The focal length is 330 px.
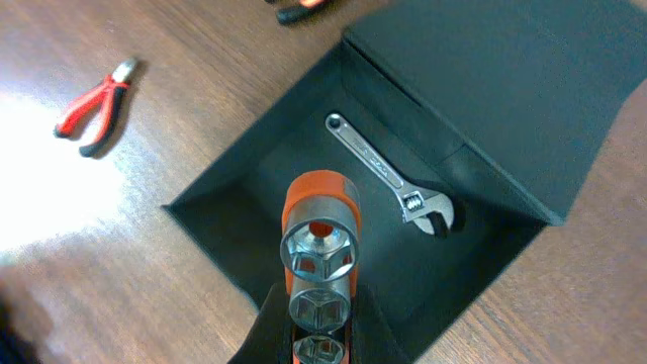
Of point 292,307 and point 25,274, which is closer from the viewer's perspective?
point 292,307

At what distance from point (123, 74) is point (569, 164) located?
0.404 m

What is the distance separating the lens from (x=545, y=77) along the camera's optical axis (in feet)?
0.926

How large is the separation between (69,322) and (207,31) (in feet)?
1.033

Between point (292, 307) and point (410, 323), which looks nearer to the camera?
point (292, 307)

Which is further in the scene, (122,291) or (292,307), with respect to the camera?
(122,291)

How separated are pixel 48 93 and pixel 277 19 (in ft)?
0.834

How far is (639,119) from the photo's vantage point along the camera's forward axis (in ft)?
0.969

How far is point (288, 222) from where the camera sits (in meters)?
0.076

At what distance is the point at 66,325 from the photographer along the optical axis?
308 millimetres

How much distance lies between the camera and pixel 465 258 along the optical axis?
0.289 metres

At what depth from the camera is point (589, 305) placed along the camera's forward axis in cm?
27.7

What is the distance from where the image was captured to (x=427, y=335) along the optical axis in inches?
8.74

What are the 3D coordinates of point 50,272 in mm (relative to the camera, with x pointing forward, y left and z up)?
(316, 263, -89)

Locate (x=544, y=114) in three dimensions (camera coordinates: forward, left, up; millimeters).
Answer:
(258, -178, 52)

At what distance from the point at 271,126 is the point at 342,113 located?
77mm

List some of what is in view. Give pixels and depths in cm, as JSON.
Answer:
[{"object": "silver adjustable wrench", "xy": [389, 182], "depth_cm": 29.8}]

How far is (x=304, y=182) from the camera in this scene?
82 millimetres
